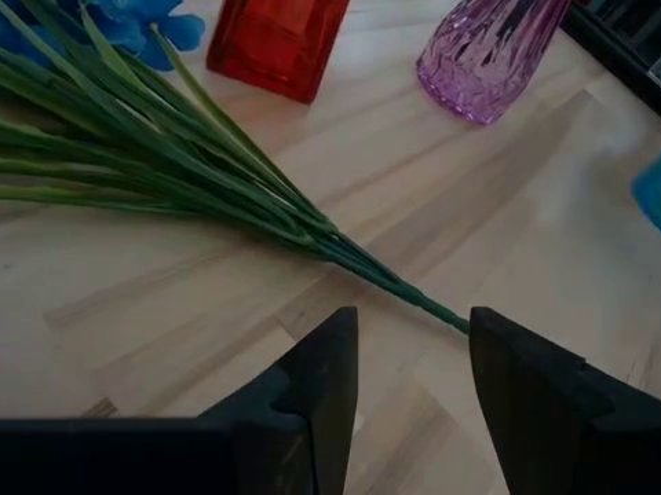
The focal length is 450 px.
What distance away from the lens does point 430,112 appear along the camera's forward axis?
0.269m

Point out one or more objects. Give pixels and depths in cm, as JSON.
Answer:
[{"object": "blue spray", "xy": [141, 153], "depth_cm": 15.2}]

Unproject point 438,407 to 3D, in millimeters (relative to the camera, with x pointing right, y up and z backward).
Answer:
(39, -57, -155)

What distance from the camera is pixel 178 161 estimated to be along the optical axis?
0.152m

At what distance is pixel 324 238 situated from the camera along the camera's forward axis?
170 mm

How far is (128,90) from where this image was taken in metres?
0.145

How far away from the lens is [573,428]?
0.057 m

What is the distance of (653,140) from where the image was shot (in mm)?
415

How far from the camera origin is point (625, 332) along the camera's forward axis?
223mm

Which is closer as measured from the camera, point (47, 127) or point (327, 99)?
point (47, 127)

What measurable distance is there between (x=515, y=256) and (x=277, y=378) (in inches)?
7.29

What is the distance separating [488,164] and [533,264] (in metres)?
0.071

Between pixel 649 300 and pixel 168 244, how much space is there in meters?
0.266

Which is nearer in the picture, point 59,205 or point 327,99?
point 59,205

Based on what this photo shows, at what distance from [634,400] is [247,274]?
4.84 inches

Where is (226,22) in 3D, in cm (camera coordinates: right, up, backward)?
(-4.6, 10.1, -20.6)

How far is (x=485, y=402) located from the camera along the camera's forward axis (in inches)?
3.53

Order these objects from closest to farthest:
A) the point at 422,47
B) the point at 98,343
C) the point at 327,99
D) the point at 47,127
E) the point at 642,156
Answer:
the point at 98,343
the point at 47,127
the point at 327,99
the point at 422,47
the point at 642,156
